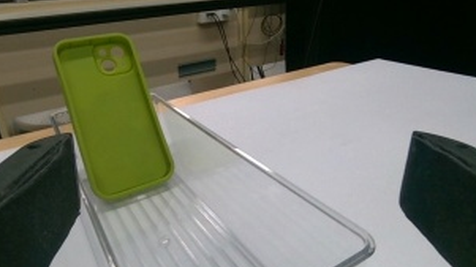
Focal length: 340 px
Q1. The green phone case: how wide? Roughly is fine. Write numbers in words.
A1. seven centimetres

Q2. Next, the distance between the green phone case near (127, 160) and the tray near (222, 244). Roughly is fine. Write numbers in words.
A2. twelve centimetres

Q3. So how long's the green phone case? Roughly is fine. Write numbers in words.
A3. fifteen centimetres

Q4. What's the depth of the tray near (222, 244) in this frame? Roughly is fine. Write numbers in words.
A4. twenty-five centimetres

